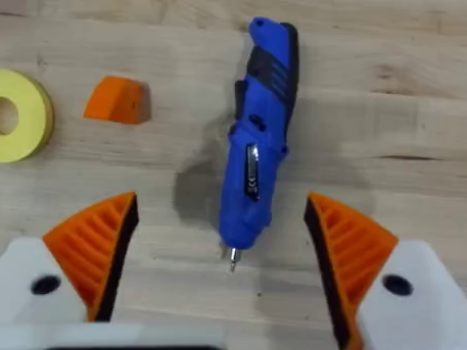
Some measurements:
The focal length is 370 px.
**Question:** What's the minimum gripper opening that fits around the screwdriver at (260, 143)? [inches] Roughly is fine. Leave out the unit.
**Answer:** 2

**Question:** What's the camera depth reading for the screwdriver at (260, 143)? [inches] Roughly is fine. Leave out the unit.
**Answer:** 13

**Question:** What's the real length of the screwdriver at (260, 143), longest dimension? [inches] Roughly is fine. Leave out the unit.
**Answer:** 9

